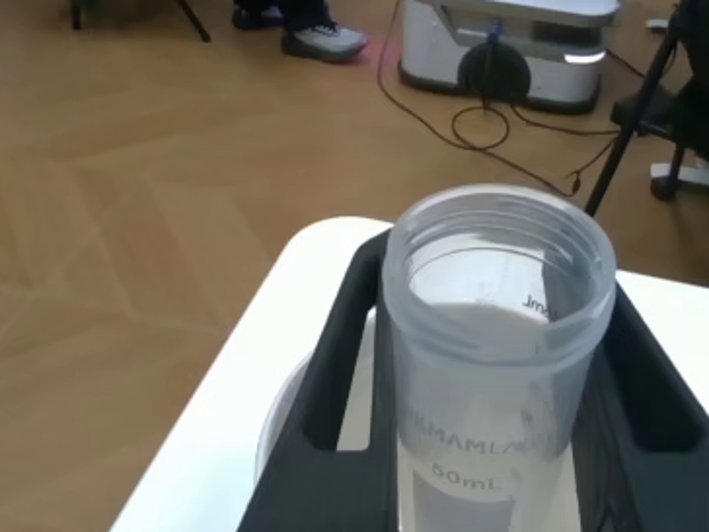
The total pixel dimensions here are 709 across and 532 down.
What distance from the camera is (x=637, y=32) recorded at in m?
2.151

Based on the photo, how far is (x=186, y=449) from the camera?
0.211 metres

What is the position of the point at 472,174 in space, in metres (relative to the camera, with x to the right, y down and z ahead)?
(0.290, -0.222, 1.514)

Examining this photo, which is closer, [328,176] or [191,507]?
[191,507]

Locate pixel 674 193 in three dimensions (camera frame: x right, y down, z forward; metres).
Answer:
(0.782, -0.177, 1.462)

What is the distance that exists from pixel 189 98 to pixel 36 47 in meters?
0.578

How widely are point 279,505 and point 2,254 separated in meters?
1.432

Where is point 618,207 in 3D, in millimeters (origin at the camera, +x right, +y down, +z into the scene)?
(625, -138, 1431)

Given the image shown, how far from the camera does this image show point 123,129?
1658 millimetres

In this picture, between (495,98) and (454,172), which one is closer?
(454,172)

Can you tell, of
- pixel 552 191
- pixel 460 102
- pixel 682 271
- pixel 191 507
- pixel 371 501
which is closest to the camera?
pixel 371 501

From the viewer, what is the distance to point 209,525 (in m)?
0.192

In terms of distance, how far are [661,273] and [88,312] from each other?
1.137 meters

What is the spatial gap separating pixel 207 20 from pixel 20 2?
0.639 metres

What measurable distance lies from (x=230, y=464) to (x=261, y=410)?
0.022 meters

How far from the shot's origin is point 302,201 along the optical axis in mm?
1447

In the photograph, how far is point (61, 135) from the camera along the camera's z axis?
1.642m

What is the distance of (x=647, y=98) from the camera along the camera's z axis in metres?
0.978

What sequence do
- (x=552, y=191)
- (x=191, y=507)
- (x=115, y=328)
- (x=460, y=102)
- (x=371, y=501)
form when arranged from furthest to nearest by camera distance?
(x=460, y=102)
(x=552, y=191)
(x=115, y=328)
(x=191, y=507)
(x=371, y=501)

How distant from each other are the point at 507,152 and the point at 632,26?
1033 mm

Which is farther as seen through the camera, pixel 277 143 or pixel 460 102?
pixel 460 102

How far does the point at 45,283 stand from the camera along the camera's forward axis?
4.161 feet

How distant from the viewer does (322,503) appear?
0.077m
